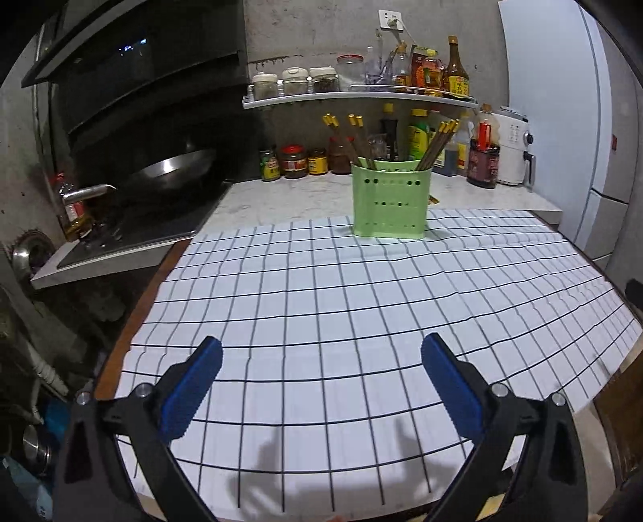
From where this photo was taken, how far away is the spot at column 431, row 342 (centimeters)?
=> about 10.0 cm
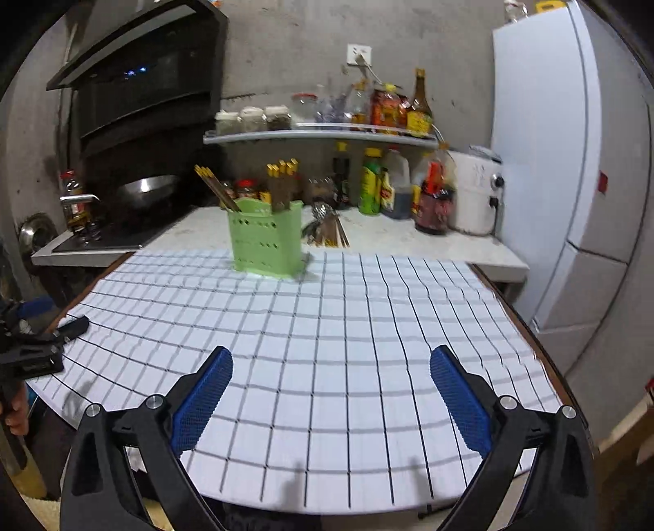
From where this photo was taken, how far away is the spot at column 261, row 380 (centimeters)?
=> about 28.1 cm
